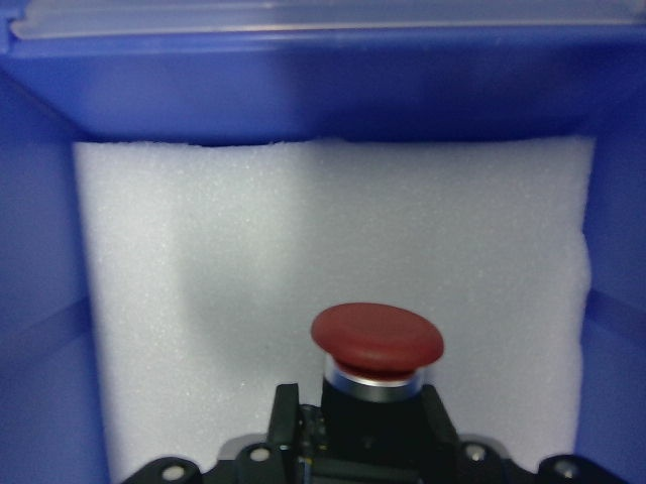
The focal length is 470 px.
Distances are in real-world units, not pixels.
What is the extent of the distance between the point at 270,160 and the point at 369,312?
0.198 feet

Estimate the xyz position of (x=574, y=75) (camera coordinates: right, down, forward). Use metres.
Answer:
(0.069, -0.047, 0.129)

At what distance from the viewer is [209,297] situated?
0.537 feet

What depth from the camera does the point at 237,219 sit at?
0.525ft

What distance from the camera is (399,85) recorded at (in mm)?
132

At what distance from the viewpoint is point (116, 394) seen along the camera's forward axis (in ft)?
0.551

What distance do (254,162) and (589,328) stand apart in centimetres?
12.7

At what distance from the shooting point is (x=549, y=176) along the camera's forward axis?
0.158 meters

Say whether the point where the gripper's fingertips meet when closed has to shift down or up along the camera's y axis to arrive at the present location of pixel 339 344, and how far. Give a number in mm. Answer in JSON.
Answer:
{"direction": "up", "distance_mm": 28}

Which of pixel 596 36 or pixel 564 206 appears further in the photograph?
pixel 564 206

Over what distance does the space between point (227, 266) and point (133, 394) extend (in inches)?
2.30

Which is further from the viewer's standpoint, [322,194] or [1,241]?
[322,194]

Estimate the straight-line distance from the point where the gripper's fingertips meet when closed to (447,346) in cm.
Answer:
3.8

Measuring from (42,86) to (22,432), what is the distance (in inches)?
3.78

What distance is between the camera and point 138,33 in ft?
0.377

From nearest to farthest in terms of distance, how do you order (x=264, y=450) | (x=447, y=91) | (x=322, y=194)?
(x=264, y=450), (x=447, y=91), (x=322, y=194)

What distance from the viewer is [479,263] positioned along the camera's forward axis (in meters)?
0.162

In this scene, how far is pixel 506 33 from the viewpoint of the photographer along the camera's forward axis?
115mm

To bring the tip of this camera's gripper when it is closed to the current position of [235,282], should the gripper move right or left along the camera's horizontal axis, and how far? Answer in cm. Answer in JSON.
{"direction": "left", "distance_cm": 4.4}

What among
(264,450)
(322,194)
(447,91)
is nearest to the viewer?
(264,450)

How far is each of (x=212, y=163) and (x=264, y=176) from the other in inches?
0.71

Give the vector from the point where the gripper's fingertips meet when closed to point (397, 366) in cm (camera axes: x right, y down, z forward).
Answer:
(0.8, -2.3, -2.8)

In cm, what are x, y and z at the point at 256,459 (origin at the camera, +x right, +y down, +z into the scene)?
(-1.6, 5.0, 10.8)

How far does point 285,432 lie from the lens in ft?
0.402

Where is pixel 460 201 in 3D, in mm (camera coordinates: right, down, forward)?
(46, -15, 159)

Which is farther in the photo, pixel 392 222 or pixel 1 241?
pixel 392 222

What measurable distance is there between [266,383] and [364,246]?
0.061 metres
